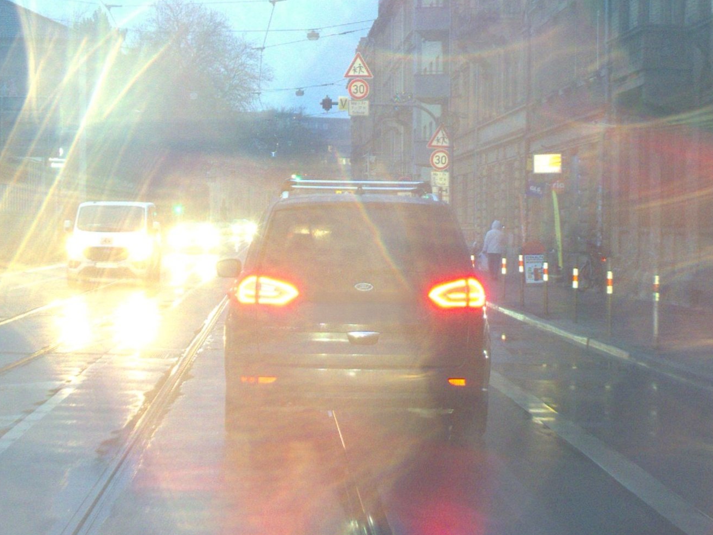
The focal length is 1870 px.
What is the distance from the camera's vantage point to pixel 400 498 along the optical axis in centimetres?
1172

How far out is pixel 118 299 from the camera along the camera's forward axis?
11845 mm

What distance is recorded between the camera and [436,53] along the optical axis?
53.2 metres

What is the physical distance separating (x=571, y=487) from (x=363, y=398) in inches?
55.8

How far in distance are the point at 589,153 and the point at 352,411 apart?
34.6 meters

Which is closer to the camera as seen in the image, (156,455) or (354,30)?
(156,455)

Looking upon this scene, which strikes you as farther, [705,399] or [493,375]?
[705,399]

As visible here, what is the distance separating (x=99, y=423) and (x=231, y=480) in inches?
35.4

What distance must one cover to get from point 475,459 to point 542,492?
1.55 feet

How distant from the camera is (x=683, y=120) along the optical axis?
3510 centimetres

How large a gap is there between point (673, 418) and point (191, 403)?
1088 cm

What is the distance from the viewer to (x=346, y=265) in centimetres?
1189

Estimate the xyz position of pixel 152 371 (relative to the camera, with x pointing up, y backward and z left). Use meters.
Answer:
(-0.65, -11.77, 1.28)

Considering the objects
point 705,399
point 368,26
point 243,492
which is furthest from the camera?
point 368,26

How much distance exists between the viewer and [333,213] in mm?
11897

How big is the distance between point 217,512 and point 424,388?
1.52 meters

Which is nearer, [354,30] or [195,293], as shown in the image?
[195,293]

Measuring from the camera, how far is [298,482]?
11.8 metres

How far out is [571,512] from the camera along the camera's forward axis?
11.7 metres

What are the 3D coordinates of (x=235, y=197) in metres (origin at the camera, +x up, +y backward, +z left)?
(0.44, -11.90, 0.77)

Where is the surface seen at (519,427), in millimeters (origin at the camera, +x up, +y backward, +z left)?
(-1004, -11850, -1028)

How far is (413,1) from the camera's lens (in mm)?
53028

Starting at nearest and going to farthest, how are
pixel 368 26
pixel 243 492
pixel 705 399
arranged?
pixel 243 492, pixel 705 399, pixel 368 26
